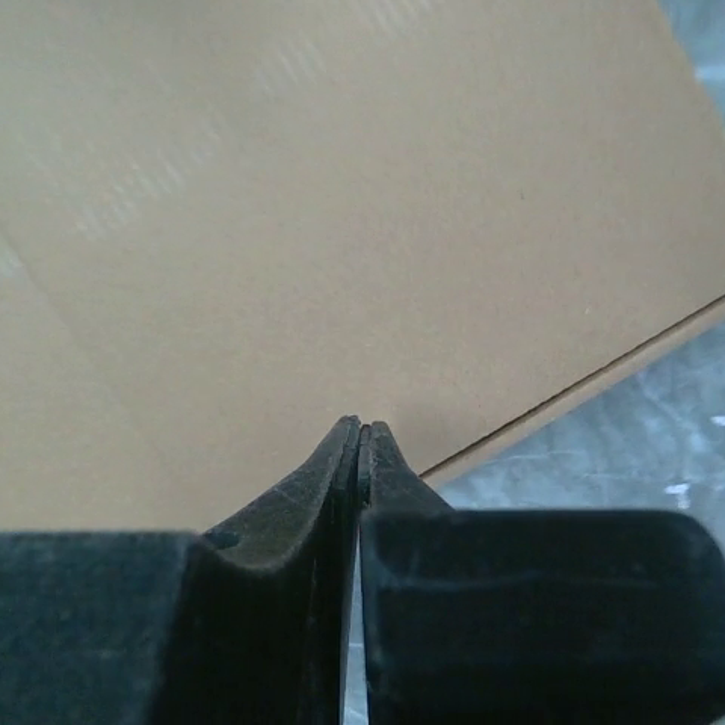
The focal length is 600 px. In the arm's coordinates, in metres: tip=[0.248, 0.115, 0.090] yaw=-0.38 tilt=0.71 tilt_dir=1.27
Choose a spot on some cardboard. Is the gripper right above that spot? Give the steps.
Cardboard: at (314, 197)
Where the gripper would land: (380, 405)
Gap right in the image ~ -0.019 m
Gap up in the image ~ 0.057 m
Image right, in the arm's axes = (cos(yaw), sin(yaw)) = (cos(-0.38), sin(-0.38)) = (0.929, -0.371)
Image up, in the arm's axes = (-sin(yaw), cos(yaw)) = (0.371, 0.929)
Move = gap right * image right + gap up * image up = -0.019 * (0.929, -0.371) + 0.057 * (0.371, 0.929) = (0.003, 0.060) m
Target = tip + move = (0.248, 0.115) + (0.003, 0.060) = (0.251, 0.175) m
Distance to move = sqrt(0.003**2 + 0.060**2) = 0.060 m
Lined up (within 0.02 m)? 0.060 >= 0.02, so no
